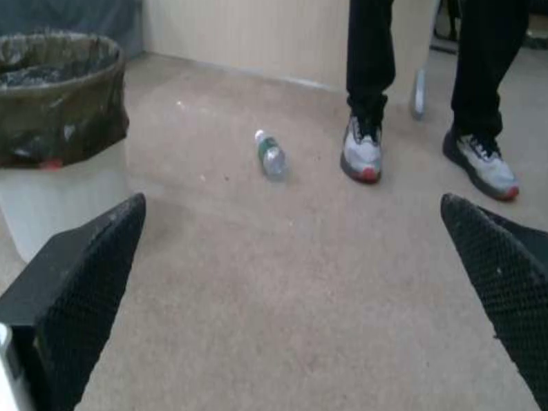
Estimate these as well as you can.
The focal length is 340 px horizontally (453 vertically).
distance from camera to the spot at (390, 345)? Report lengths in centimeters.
54.2 cm
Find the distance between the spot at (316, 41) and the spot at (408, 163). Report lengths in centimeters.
63.9 cm
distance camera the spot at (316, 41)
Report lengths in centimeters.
143.1 cm
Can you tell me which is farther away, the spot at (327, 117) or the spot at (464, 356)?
The spot at (327, 117)
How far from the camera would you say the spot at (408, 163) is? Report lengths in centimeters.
100.9 cm
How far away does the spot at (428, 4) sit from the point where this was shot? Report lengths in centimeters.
126.4 cm
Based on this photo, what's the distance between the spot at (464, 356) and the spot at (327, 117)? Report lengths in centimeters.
80.6 cm
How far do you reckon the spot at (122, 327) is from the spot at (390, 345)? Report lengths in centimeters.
42.1 cm
